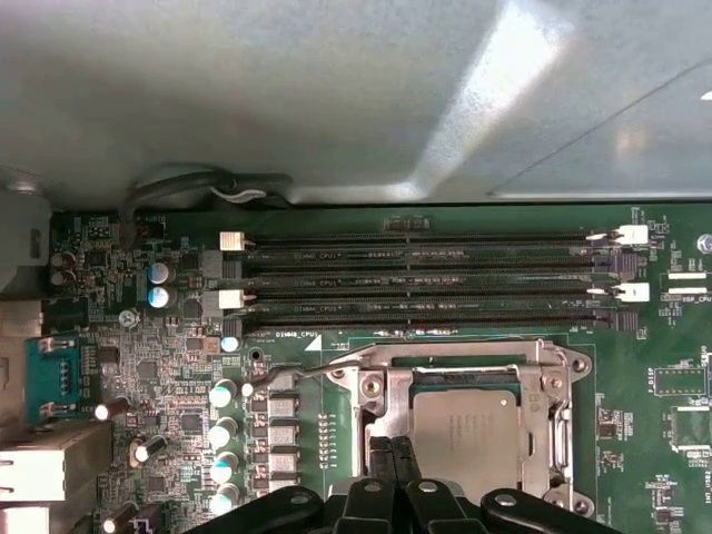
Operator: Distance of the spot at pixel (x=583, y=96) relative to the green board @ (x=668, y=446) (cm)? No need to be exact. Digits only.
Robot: 16
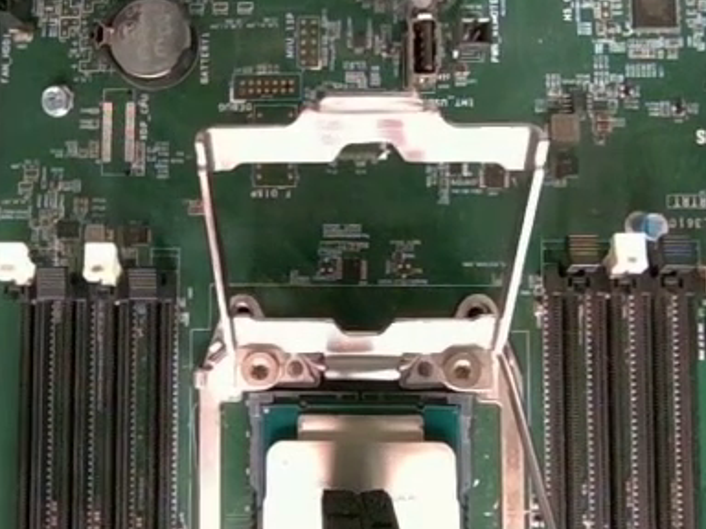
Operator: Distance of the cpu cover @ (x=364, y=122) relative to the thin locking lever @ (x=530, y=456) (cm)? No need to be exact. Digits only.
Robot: 9
